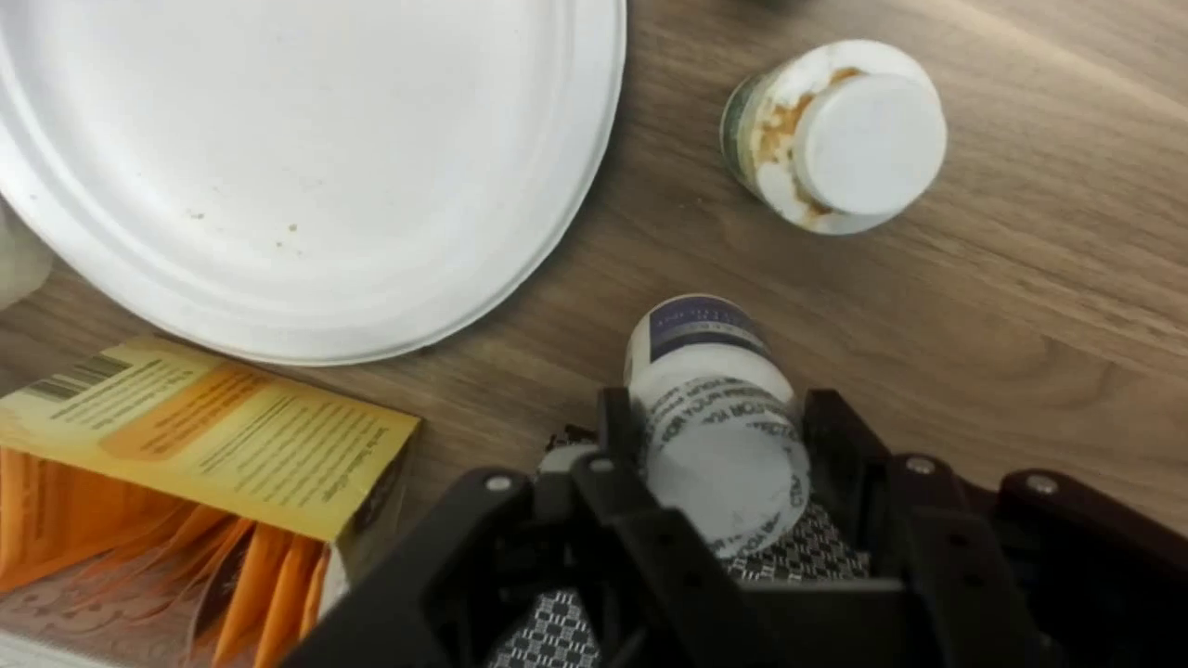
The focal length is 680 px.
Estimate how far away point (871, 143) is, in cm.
13.1
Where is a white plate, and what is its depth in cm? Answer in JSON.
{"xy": [299, 165], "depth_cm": 23.6}
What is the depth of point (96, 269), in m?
0.235
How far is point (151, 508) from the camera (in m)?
0.235
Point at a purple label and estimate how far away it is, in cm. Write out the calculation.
Position in the image: (694, 318)
Edge pixels: (649, 329), (754, 326)
Size in the image = sqrt((754 - 649)^2 + (329 - 326)^2) = 105 px
True size ≈ 3.0 cm
Depth = focal length * true size / size in the image = 680 * 3.0 / 105 = 19.4 cm
